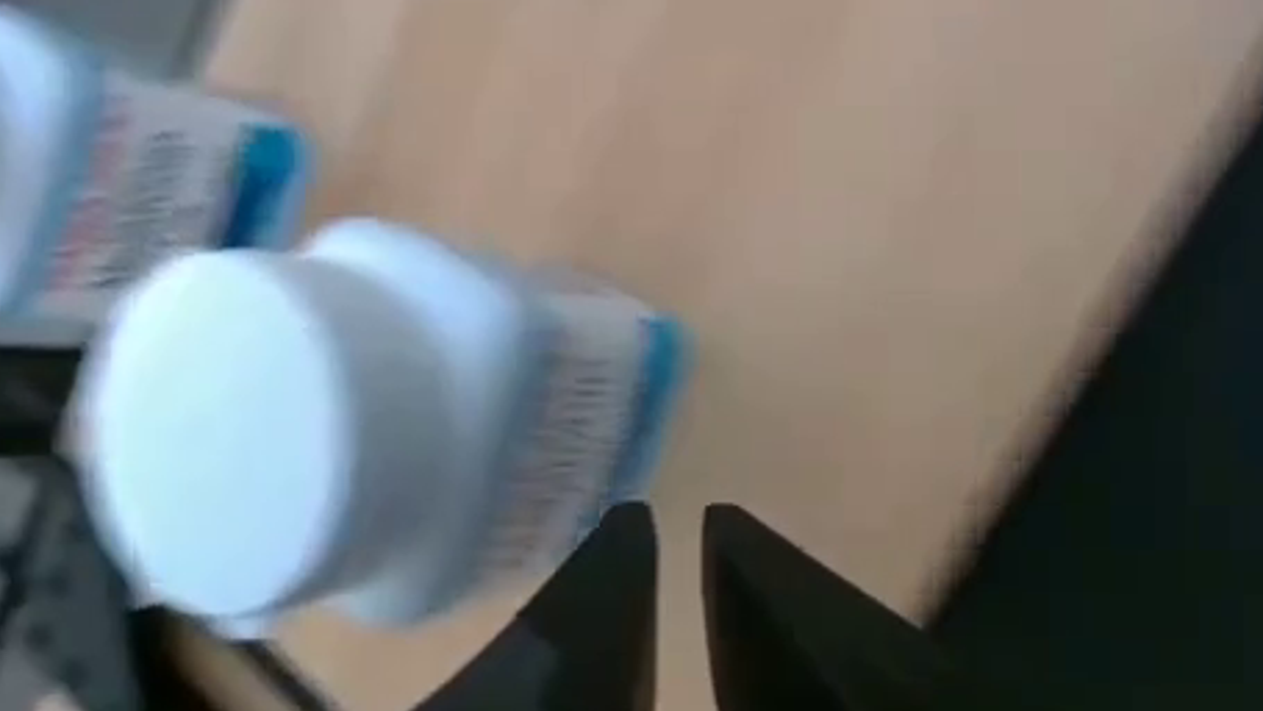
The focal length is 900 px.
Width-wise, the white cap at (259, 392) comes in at 44mm.
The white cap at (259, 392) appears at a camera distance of 94mm.
